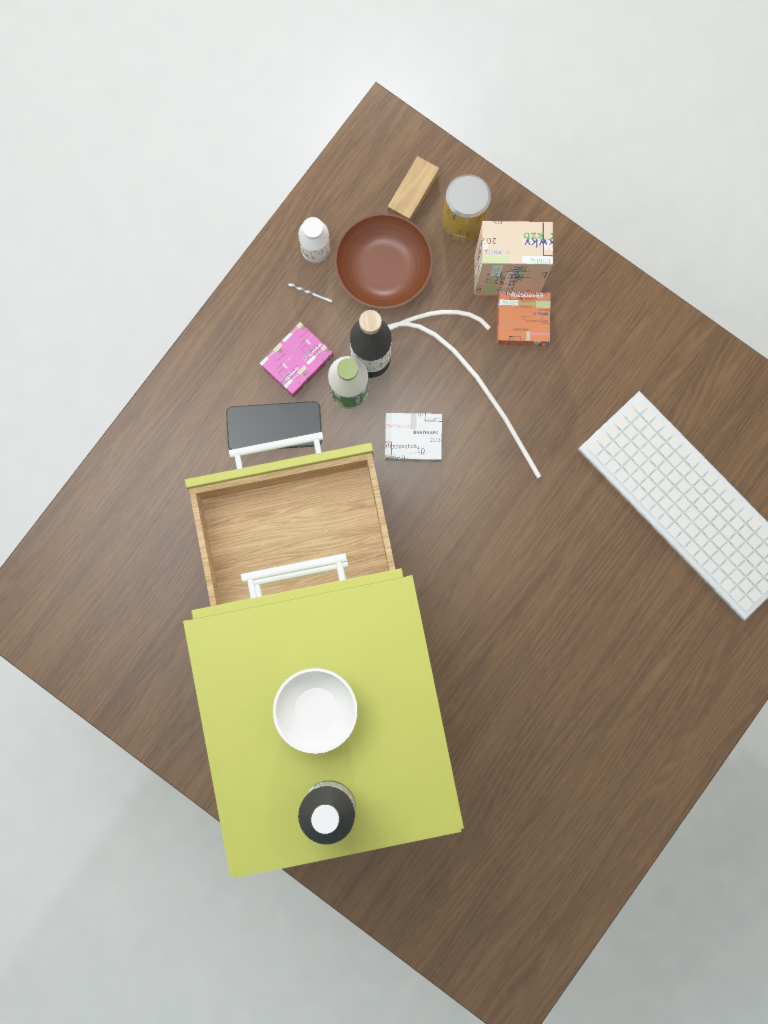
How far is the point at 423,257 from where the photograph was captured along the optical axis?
2.13m

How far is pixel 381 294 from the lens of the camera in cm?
213.3

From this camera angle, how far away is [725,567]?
6.814 ft

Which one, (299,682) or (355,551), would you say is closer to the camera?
(299,682)

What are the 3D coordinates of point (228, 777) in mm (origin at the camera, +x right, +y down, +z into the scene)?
(-187, 320, 1666)

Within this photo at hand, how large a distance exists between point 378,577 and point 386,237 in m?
0.67

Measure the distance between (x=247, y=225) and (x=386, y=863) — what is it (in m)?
1.39

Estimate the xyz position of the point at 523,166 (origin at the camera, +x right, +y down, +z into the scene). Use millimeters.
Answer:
(288, -713, 2854)

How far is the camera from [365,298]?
6.956 feet

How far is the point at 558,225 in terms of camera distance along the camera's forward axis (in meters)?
2.15

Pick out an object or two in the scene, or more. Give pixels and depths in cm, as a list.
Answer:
- keyboard (685, 501): 208.8 cm
- box (512, 257): 197.4 cm

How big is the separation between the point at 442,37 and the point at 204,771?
5.423 ft

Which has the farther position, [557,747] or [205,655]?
[557,747]

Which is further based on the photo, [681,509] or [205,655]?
[681,509]

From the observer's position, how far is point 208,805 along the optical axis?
6.721ft

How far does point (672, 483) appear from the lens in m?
2.09

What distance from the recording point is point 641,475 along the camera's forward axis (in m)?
2.09

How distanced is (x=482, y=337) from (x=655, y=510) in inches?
14.72
